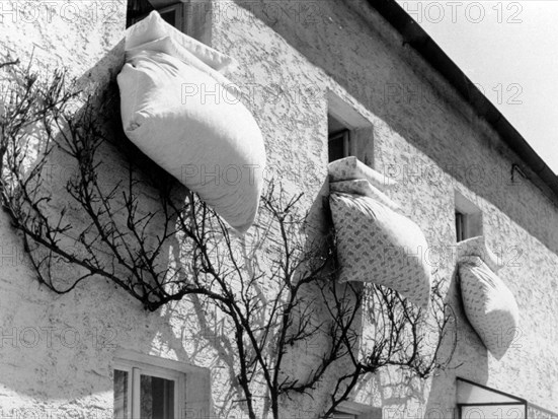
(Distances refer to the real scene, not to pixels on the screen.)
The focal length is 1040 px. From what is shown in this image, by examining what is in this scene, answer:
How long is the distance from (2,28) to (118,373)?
73.6 inches

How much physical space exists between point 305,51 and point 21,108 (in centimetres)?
321

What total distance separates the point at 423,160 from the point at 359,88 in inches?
53.2

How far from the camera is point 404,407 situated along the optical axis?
832 centimetres

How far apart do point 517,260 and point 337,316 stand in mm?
4927

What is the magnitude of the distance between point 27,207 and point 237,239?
5.81 ft

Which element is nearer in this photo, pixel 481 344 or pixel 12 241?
pixel 12 241

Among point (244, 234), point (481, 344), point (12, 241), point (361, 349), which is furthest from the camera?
point (481, 344)

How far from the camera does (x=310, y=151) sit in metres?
7.46

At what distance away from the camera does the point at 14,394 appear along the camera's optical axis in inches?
182

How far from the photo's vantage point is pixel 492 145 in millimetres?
11622

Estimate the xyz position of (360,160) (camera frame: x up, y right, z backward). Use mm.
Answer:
(393, 655, -8444)

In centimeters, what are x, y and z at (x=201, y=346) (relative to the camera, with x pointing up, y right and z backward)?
(-78, -44, -593)

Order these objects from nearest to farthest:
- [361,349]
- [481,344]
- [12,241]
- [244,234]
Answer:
[12,241], [244,234], [361,349], [481,344]

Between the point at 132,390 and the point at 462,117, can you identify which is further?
the point at 462,117

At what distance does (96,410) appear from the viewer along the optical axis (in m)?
5.08

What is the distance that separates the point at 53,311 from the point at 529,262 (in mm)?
8199

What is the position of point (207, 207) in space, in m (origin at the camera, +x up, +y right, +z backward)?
(0.01, -0.42, -6.14)

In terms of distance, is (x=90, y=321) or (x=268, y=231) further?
(x=268, y=231)

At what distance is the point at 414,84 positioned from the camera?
383 inches

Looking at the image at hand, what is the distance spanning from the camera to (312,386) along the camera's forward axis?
6898 mm

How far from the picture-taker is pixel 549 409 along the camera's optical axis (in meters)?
11.9

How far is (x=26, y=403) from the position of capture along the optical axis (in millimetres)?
4689
